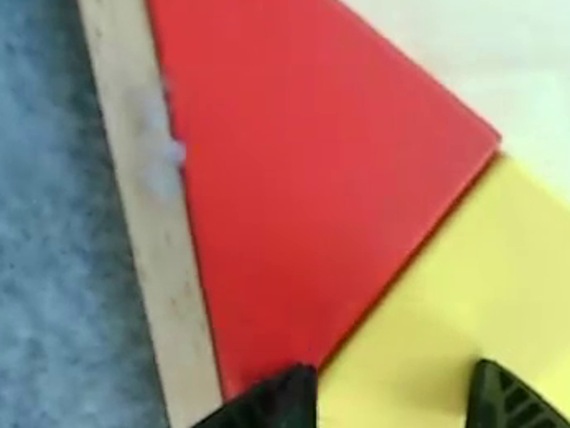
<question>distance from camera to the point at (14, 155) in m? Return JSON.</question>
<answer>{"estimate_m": 0.121}</answer>
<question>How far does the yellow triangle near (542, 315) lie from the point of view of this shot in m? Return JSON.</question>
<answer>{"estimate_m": 0.117}</answer>
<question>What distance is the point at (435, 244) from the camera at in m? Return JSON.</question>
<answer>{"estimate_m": 0.114}</answer>
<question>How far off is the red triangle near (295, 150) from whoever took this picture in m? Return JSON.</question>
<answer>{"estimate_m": 0.111}</answer>
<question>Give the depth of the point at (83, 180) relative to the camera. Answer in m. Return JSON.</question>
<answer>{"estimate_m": 0.122}</answer>
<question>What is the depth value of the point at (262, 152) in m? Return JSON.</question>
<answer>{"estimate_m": 0.111}</answer>
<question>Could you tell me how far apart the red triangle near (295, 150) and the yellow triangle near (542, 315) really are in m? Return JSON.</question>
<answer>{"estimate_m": 0.048}</answer>
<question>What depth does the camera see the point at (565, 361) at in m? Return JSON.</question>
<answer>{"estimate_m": 0.119}</answer>
